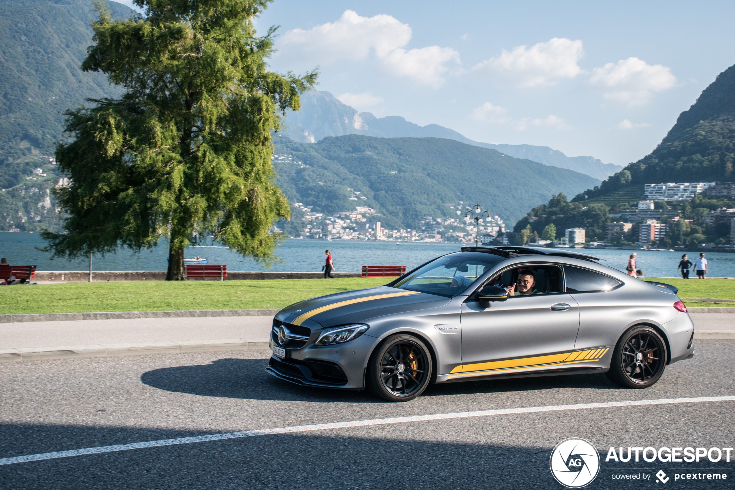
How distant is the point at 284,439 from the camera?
4.47m

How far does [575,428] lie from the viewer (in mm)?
4992

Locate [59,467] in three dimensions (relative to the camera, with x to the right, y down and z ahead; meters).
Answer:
(-2.05, 1.48, 3.77)

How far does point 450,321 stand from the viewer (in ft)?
19.1

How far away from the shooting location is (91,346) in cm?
795

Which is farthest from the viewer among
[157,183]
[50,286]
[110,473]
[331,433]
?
[157,183]

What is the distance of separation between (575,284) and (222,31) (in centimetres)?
2224

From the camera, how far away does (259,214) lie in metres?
24.4

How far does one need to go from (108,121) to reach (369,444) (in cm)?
2164

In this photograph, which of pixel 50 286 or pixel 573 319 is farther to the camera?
pixel 50 286

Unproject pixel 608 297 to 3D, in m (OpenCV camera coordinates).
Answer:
(2.81, 0.61, 6.61)

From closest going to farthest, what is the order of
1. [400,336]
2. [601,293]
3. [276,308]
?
[400,336] < [601,293] < [276,308]

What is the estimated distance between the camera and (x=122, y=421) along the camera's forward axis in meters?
4.86

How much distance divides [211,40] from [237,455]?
899 inches

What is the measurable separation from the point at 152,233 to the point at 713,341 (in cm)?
1977

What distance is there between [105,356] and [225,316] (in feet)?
12.8

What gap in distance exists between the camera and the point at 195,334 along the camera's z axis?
30.7 feet

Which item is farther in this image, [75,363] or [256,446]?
[75,363]

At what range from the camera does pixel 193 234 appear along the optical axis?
24.6m

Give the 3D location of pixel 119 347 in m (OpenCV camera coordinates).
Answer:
(-3.46, 1.43, 7.95)

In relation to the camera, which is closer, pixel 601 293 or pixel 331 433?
pixel 331 433

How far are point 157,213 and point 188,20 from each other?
910 centimetres

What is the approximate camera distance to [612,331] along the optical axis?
255 inches
